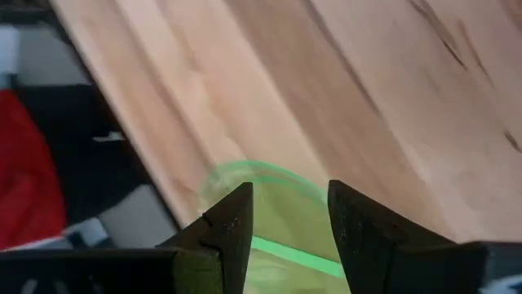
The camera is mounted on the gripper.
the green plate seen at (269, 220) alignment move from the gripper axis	0.8 centimetres to the left / 6.4 centimetres down
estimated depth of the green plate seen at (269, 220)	19.6 centimetres
